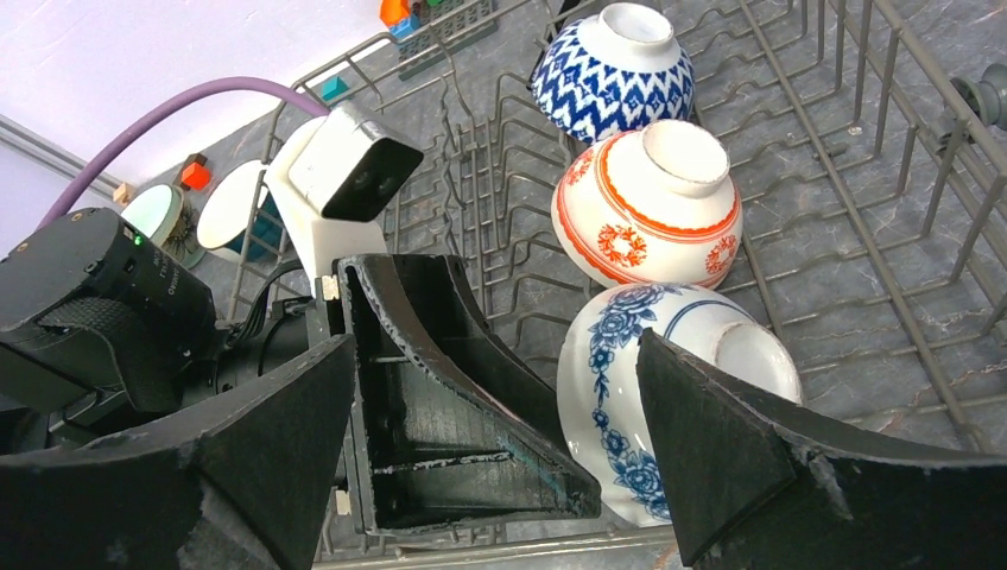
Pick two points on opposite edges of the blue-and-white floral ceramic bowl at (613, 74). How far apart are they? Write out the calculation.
Physical span: about 9.9 cm
Edges: (532, 92), (684, 52)
Apparent span = sqrt((684 - 532)^2 + (92 - 52)^2) = 157 px
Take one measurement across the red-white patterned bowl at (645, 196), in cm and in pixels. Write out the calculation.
Physical span: about 10.0 cm
Edges: (552, 201), (740, 205)
Apparent span = sqrt((740 - 552)^2 + (205 - 201)^2) = 188 px
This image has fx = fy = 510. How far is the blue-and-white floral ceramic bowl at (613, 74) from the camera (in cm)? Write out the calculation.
Depth = focal length * physical span / apparent span = 510 * 9.9 / 157 = 32.2 cm
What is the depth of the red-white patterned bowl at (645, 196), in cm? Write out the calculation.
Depth = focal length * physical span / apparent span = 510 * 10.0 / 188 = 27.1 cm
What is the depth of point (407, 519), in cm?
18.1
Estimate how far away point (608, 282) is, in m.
0.276
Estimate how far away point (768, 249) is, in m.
0.306
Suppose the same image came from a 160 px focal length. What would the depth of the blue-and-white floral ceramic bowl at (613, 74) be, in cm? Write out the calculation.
Depth = focal length * physical span / apparent span = 160 * 9.9 / 157 = 10.1 cm
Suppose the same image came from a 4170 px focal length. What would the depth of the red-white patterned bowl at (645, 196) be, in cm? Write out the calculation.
Depth = focal length * physical span / apparent span = 4170 * 10.0 / 188 = 221.8 cm
